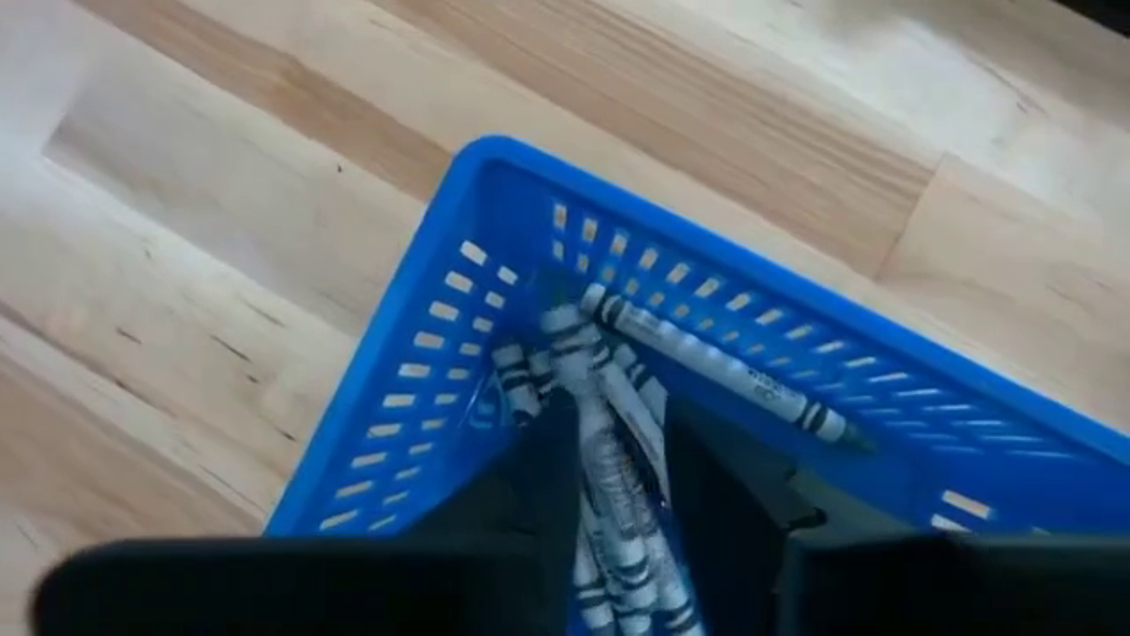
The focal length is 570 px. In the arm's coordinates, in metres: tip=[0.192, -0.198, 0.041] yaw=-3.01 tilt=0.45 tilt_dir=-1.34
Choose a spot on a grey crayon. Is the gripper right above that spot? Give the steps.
Grey crayon: at (608, 440)
Where the gripper would land: (624, 402)
Gap right in the image: about -0.004 m
Gap up in the image: about -0.011 m
Image right, in the arm's axes = (cos(yaw), sin(yaw)) = (cos(-3.01), sin(-3.01)) = (-0.991, -0.131)
Image up, in the arm's axes = (-sin(yaw), cos(yaw)) = (0.131, -0.991)
Move = gap right * image right + gap up * image up = -0.004 * (-0.991, -0.131) + (-0.011) * (0.131, -0.991) = (0.003, 0.011) m
Goal = tip + move = (0.192, -0.198) + (0.003, 0.011) = (0.195, -0.187) m
Distance to move = sqrt(0.003^2 + 0.011^2) = 0.011 m
Lined up (within 0.02 m)? 0.011 < 0.02, so yes
